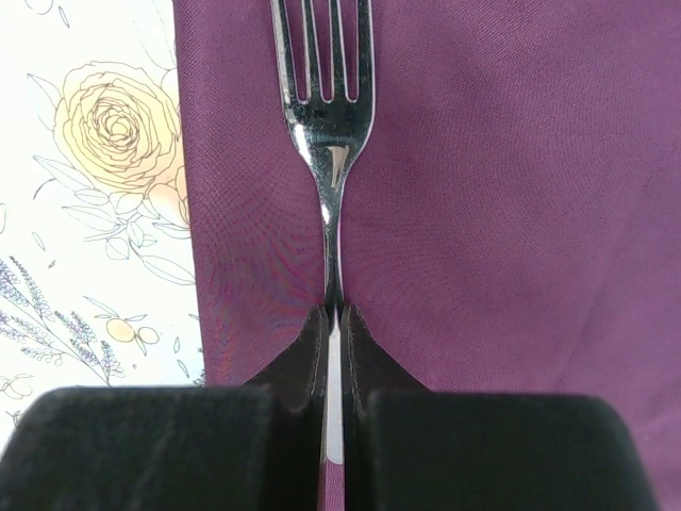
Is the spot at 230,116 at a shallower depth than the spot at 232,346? Yep.
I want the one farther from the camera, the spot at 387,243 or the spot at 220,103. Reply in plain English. The spot at 387,243.
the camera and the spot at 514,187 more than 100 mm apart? Yep.
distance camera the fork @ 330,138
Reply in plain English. Depth: 119 mm.
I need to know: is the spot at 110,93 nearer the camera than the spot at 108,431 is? Nope.
